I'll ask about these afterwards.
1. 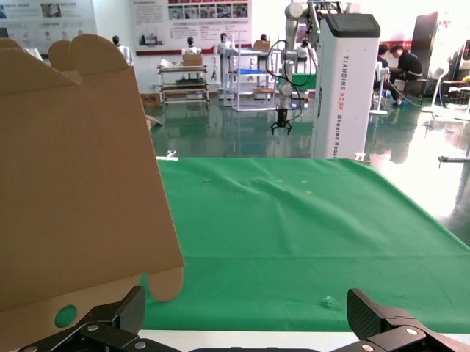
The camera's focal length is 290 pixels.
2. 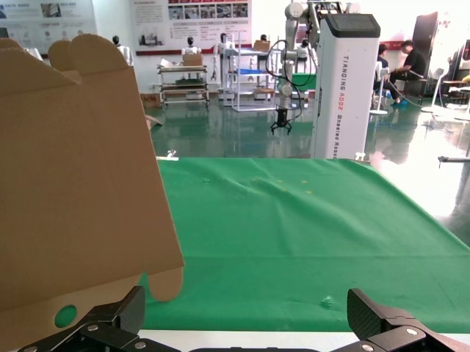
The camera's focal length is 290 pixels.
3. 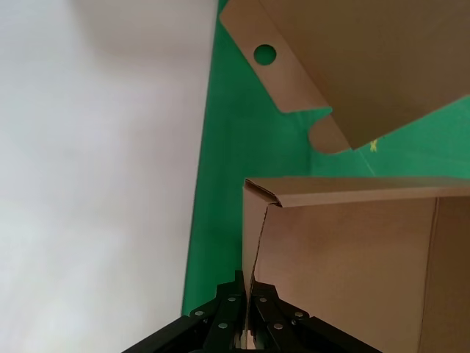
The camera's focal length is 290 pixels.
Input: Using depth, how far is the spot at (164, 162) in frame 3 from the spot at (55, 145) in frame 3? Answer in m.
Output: ~0.09 metres
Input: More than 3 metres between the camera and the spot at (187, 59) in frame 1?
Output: yes
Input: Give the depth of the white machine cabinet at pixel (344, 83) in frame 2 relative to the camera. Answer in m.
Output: ~1.74 metres
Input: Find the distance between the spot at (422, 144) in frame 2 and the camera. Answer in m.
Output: ~3.82 metres
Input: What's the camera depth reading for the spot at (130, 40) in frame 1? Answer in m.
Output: ~6.00 metres
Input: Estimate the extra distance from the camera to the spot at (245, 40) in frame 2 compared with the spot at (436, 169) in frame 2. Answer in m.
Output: ~2.93 metres
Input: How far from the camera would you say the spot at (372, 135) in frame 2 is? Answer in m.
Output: ~4.30 metres
